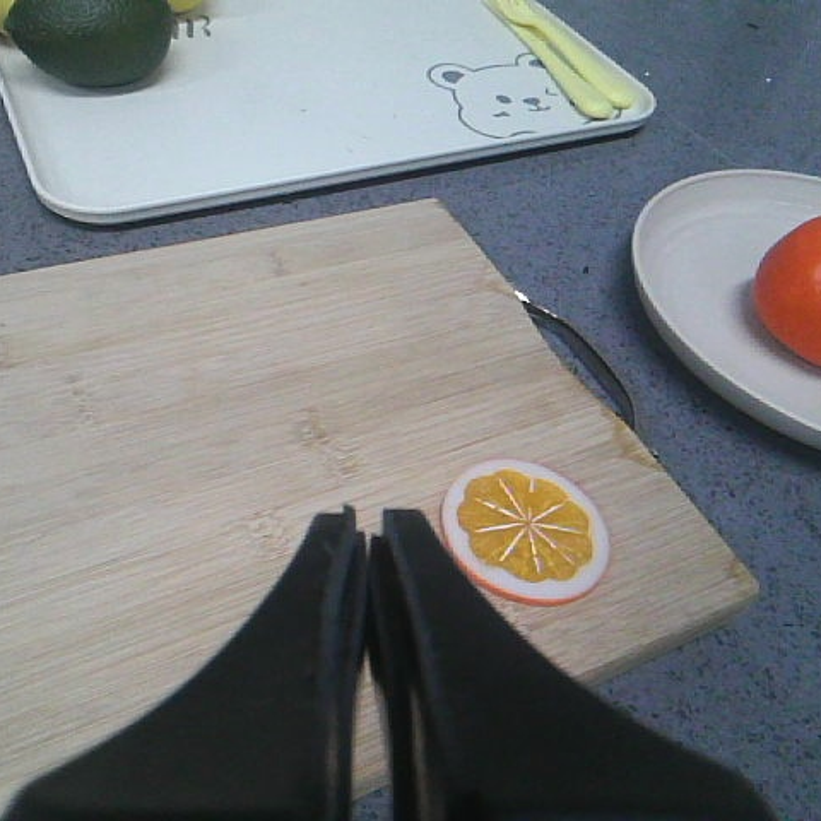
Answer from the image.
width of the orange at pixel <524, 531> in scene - 58 mm.
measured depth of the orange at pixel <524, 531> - 291 mm.
